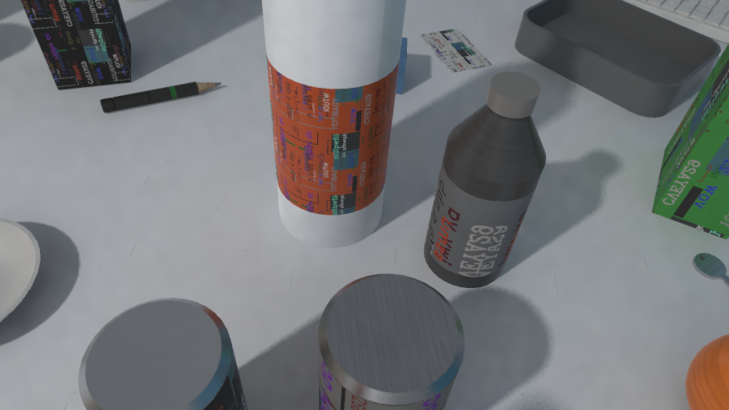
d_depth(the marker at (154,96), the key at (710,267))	10.1 cm
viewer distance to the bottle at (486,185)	34.8 cm
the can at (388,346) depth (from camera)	26.8 cm
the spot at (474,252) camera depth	39.6 cm
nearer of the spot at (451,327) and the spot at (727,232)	The spot at (451,327)
